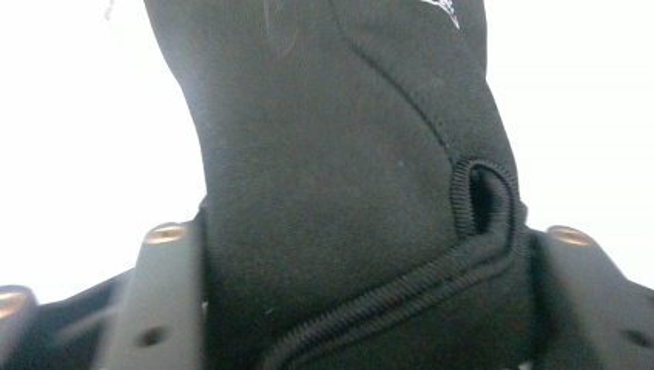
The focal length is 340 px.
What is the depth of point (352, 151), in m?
0.09
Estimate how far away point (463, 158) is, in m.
0.08
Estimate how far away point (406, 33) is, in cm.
10.2
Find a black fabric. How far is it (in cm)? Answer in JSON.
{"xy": [346, 117], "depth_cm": 9.4}
